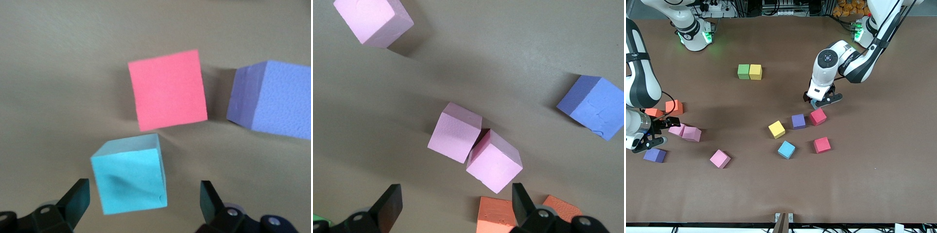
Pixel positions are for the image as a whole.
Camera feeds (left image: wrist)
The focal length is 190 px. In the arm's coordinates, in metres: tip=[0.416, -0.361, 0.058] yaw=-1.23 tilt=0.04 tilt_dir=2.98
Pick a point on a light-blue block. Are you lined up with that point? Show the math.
Light-blue block: at (130, 174)
Where the gripper would land: (145, 186)
Error right in the image: about -0.013 m
Error up in the image: about 0.011 m
Image right, in the arm's axes = (cos(yaw), sin(yaw)) = (cos(-1.23), sin(-1.23)) = (0.334, -0.942)
Image up, in the arm's axes = (-sin(yaw), cos(yaw)) = (0.942, 0.334)
Move = error right * image right + error up * image up = -0.013 * (0.334, -0.942) + 0.011 * (0.942, 0.334) = (0.006, 0.016) m
New position = tip + move = (0.416, -0.361) + (0.006, 0.016) = (0.422, -0.345) m
Length of the move = sqrt(0.006^2 + 0.016^2) = 0.017 m
Lined up (within 0.02 m)? 0.017 < 0.02, so yes
